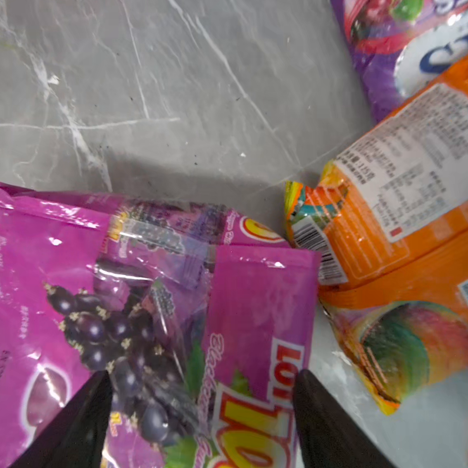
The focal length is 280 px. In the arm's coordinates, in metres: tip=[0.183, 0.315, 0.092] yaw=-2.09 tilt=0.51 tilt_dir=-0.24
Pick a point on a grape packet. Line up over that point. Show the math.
Grape packet: at (141, 312)
Spot straight below the gripper: (205, 359)
Error right in the picture ≈ -0.029 m
Error up in the picture ≈ 0.016 m
Picture right, in the arm's axes = (cos(yaw), sin(yaw)) = (cos(-2.09), sin(-2.09)) = (-0.496, -0.868)
Picture up, in the arm's axes = (-sin(yaw), cos(yaw)) = (0.868, -0.496)
Move = error right × picture right + error up × picture up = -0.029 × (-0.496, -0.868) + 0.016 × (0.868, -0.496) = (0.028, 0.017) m
New position = tip + move = (0.183, 0.315) + (0.028, 0.017) = (0.211, 0.332) m
Length of the move = √(0.028² + 0.017²) = 0.033 m
Lined up before moving (within 0.02 m)? 0.033 ≥ 0.02, so no
